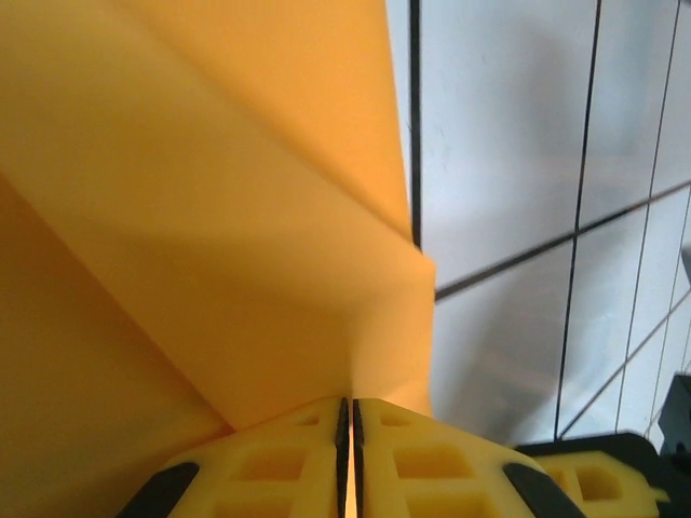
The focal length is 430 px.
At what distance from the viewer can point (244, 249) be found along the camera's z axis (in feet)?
0.239

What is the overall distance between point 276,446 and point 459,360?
7.4 centimetres

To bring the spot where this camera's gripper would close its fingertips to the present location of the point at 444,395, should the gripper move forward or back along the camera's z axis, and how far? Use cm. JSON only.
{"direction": "forward", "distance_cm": 3.1}

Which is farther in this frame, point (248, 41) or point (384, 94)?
point (384, 94)

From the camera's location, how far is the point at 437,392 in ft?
0.402

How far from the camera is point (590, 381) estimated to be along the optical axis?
21.8cm

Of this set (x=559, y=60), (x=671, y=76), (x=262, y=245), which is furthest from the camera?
(x=671, y=76)

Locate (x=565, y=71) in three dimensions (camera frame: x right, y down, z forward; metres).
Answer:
(0.073, -0.063, 0.140)

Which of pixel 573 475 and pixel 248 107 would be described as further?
pixel 573 475

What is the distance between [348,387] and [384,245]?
0.033 metres

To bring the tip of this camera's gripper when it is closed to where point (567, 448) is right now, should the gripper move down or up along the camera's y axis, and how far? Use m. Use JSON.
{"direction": "down", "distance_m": 0.022}

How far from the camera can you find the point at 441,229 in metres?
0.109

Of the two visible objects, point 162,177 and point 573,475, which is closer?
point 162,177

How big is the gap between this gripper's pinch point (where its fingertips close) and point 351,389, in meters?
0.006

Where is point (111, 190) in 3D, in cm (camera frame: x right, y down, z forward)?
(-3.2, -1.0, 5.8)

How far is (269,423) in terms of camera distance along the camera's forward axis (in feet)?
0.251

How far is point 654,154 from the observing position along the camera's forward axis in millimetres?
225

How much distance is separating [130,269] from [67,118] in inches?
0.84

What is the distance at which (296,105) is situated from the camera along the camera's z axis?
7.3 centimetres

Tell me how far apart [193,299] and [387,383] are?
0.178 ft

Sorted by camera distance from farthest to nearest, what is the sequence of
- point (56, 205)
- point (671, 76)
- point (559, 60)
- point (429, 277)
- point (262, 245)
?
point (671, 76) > point (559, 60) > point (429, 277) > point (262, 245) > point (56, 205)

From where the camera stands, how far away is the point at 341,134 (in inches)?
3.18

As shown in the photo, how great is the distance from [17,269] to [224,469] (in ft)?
0.126

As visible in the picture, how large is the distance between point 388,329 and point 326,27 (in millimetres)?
64

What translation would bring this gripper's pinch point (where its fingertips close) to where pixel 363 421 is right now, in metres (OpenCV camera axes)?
(0.002, -0.005, -0.016)

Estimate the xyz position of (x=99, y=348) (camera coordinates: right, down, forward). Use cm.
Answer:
(-3.5, 1.2, 6.0)

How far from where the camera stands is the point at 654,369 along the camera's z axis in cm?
32.6
